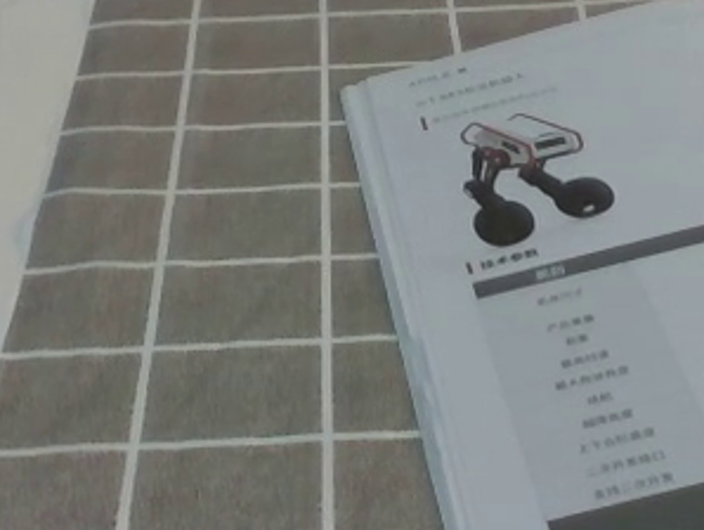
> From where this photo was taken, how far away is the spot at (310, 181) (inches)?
18.9 inches.
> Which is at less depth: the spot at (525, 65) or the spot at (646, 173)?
The spot at (646, 173).
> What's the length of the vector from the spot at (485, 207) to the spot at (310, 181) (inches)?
2.5 inches.
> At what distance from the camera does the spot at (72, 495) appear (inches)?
14.4 inches.
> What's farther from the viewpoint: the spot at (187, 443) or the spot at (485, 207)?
The spot at (485, 207).
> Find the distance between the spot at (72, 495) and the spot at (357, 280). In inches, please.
4.4 inches.
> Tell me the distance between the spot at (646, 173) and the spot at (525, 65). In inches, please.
3.4 inches.
